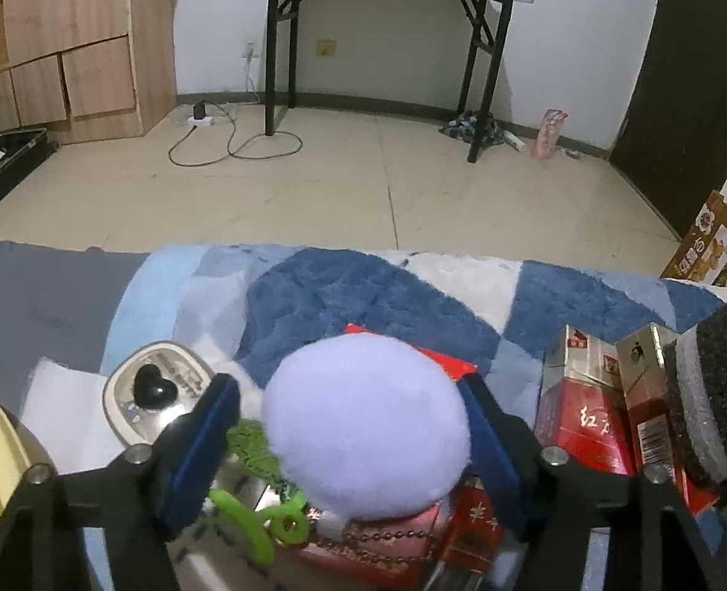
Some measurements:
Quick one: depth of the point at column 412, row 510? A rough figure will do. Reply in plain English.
Depth: 0.1 m.
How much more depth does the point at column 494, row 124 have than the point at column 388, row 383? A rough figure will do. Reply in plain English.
Around 1.5 m deeper.
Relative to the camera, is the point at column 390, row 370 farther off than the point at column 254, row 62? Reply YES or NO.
NO
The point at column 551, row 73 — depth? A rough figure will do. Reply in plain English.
1.5 m.
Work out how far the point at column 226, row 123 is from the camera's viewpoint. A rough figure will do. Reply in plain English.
I'd say 1.4 m.
